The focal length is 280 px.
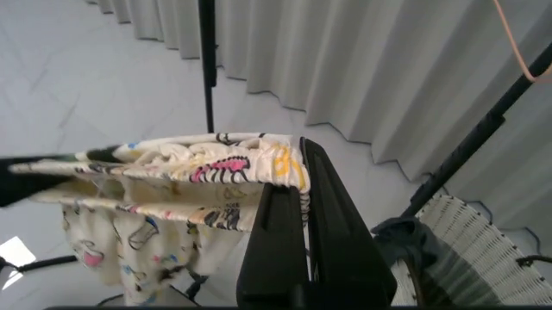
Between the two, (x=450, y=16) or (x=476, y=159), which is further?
(x=476, y=159)

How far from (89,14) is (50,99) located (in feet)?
3.403

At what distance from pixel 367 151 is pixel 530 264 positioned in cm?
88.9

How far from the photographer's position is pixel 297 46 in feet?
4.394

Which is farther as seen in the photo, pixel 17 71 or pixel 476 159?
pixel 17 71

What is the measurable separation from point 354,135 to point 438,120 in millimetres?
408

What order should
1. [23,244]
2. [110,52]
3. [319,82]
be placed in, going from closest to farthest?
[23,244]
[319,82]
[110,52]

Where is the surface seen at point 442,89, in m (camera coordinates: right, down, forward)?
(0.662, -0.254, 1.062)

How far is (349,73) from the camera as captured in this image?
1299 millimetres

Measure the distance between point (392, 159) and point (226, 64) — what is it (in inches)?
43.05

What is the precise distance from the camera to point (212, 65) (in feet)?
2.858

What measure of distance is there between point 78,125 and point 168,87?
19.82 inches

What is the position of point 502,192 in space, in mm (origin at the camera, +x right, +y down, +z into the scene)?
(988, 161, 1165)

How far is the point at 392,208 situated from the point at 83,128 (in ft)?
4.886

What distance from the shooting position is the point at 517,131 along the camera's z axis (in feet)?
3.219

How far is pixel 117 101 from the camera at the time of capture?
4.803 feet

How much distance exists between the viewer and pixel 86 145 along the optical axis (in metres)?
1.239

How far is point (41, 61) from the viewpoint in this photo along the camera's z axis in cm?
160.0

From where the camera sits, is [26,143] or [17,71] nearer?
[26,143]

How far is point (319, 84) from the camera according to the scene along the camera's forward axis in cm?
136.8

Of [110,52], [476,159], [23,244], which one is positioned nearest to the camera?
[23,244]

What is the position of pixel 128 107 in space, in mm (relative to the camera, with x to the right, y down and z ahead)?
(-762, -253, 1445)

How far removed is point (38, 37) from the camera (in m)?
1.761
